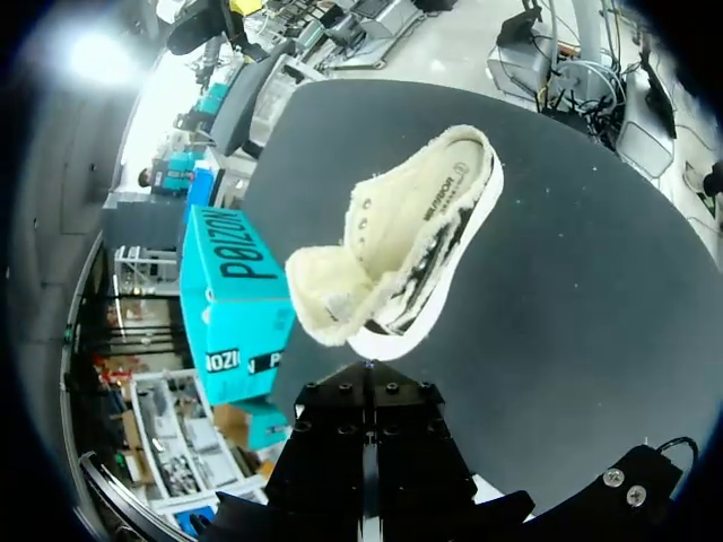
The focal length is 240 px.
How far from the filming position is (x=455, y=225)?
163 millimetres

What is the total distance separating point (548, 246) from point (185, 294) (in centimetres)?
81.5

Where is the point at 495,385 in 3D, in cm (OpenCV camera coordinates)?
(12.8, 10.9, 19.9)

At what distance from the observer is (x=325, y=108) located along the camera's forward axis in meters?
0.39

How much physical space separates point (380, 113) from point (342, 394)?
1.199ft

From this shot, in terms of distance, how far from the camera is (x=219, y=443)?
4.649ft

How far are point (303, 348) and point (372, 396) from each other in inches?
13.17

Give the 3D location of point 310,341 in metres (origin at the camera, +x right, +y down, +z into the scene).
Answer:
(-0.096, 0.106, 0.377)

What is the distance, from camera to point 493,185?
6.93 inches

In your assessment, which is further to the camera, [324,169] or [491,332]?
[324,169]

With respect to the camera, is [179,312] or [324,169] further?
[179,312]

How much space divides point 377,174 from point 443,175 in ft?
0.38

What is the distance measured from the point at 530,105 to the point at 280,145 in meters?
0.98

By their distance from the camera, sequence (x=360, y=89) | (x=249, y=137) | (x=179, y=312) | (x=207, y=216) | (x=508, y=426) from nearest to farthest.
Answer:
1. (x=508, y=426)
2. (x=360, y=89)
3. (x=207, y=216)
4. (x=249, y=137)
5. (x=179, y=312)

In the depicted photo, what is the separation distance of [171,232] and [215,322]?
1.63m

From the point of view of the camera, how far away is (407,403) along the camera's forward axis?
3.03 inches

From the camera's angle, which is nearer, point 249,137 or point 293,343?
point 293,343

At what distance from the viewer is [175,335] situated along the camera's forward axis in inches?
100.85

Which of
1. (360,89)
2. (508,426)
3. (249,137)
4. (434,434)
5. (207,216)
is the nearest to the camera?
(434,434)

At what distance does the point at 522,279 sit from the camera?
0.623 feet

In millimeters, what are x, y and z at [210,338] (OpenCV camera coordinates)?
(-235, 91, 293)

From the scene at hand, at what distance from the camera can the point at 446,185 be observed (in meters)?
0.20

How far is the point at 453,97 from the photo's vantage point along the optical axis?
228mm
